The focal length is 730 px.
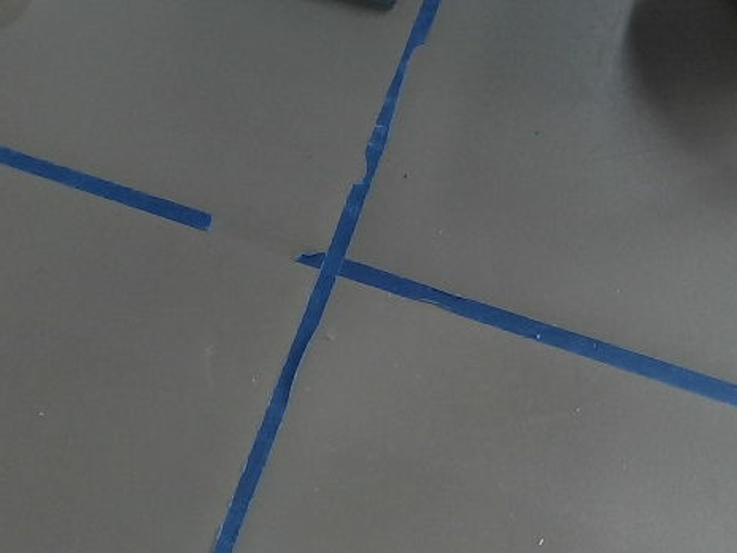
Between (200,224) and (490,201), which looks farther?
(200,224)

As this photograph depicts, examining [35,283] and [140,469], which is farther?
[35,283]

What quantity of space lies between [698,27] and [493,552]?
0.29 meters

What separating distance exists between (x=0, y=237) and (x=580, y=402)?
0.33 meters

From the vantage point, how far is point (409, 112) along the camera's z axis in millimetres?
396

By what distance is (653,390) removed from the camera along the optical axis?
0.35 metres

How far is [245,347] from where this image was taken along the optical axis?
0.39 metres

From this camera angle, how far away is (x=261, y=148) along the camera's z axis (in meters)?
0.41

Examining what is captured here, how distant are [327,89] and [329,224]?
7.7 centimetres

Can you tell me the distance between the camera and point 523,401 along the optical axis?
35.8cm

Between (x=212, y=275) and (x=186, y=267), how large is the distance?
15 millimetres

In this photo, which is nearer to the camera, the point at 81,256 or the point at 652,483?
the point at 652,483

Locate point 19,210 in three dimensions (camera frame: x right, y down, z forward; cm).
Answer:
(-19.5, -3.7, 42.6)

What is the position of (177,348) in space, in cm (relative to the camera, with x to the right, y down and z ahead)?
(-10.0, 3.8, 39.4)

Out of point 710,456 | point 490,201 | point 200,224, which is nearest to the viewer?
point 710,456

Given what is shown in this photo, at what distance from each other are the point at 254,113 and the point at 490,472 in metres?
0.23

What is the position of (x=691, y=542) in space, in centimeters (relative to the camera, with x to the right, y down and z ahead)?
(15.0, 12.3, 33.3)

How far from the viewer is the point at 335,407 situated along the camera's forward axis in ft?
1.23

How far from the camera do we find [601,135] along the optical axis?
0.38 m

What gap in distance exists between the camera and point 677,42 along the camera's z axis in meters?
0.38

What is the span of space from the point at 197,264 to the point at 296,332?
0.07 meters

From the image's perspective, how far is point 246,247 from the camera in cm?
39.8

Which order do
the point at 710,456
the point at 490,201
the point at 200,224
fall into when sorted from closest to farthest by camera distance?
the point at 710,456 → the point at 490,201 → the point at 200,224
